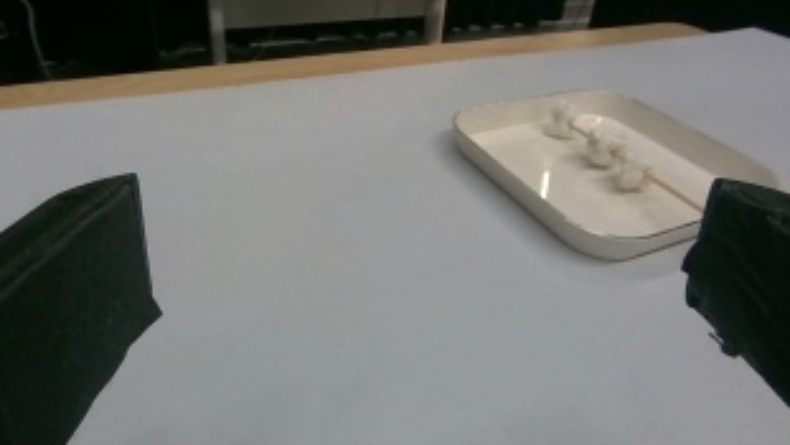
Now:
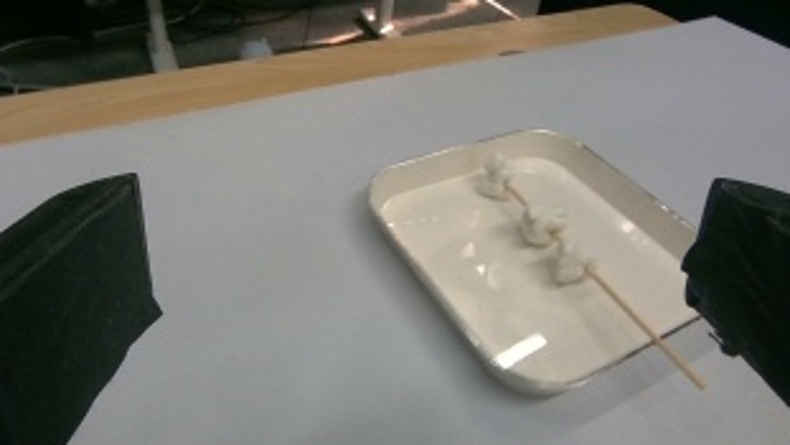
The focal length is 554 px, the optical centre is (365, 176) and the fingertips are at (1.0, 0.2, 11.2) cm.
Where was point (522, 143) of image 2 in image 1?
[581, 99]
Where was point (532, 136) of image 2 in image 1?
[590, 95]
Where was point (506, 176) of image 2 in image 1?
[570, 116]
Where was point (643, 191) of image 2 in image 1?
[692, 131]
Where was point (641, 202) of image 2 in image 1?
[690, 139]
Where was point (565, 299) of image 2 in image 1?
[627, 202]
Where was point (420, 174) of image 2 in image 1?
[498, 116]
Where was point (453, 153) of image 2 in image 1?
[524, 103]
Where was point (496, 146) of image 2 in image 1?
[560, 98]
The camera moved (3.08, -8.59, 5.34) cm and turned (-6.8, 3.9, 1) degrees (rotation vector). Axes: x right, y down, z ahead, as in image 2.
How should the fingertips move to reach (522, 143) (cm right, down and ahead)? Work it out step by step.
Match in image 1: (581, 99)
Lens distortion: small
Without the rotation = (581, 99) rotated by (6.8, -3.9, -1) degrees = (541, 30)
Parallax in y = 30 - 143 = -113 px
Pixels from centre = 30 - 176 = -146 px
Depth = (focal length * move down - pixels from centre * move ahead) / parallax = (554 * (-8.59) - (-146) * 5.34) / (-113) = (-4758.86 - (-779.64)) / (-113) = -3979.22 / (-113) = 35.2 cm
Right of the camera = (x - centre x) * depth / focal length = (522 - 365) * 35.2 / 554 = 10.0 cm
Down from the camera = (y - centre y) * depth / focal length = (143 - 176) * 35.2 / 554 = -2.1 cm
Offset = (right, down, depth) - fingertips = (10.0, -2.1, 35.2) - (1.0, 0.2, 11.2) = (9.0, -2.3, 24.0) cm
Would closing now pinch that exact spot? no
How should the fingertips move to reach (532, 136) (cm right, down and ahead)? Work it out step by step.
Match in image 1: (590, 95)
Lens distortion: small
Without the rotation = (590, 95) rotated by (6.8, -3.9, -1) degrees = (550, 26)
Parallax in y = 26 - 136 = -110 px
Pixels from centre = 26 - 176 = -150 px
Depth = (focal length * move down - pixels from centre * move ahead) / parallax = (554 * (-8.59) - (-150) * 5.34) / (-110) = (-4758.86 - (-801)) / (-110) = -3957.86 / (-110) = 36.0 cm
Right of the camera = (x - centre x) * depth / focal length = (532 - 365) * 36.0 / 554 = 10.9 cm
Down from the camera = (y - centre y) * depth / focal length = (136 - 176) * 36.0 / 554 = -2.6 cm
Offset = (right, down, depth) - fingertips = (10.9, -2.6, 36.0) - (1.0, 0.2, 11.2) = (9.9, -2.8, 24.8) cm
Would closing now pinch that exact spot? no
